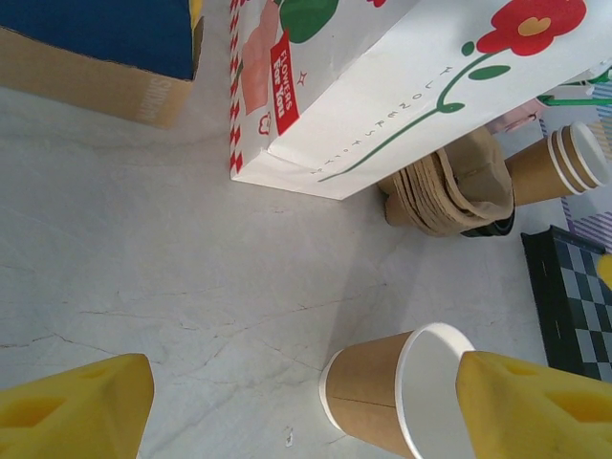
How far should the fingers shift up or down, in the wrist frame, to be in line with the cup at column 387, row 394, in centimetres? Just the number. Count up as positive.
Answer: -10.6
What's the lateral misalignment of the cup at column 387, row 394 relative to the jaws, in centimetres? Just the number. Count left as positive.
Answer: -4.9
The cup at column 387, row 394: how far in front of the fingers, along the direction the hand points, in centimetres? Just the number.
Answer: 8.3
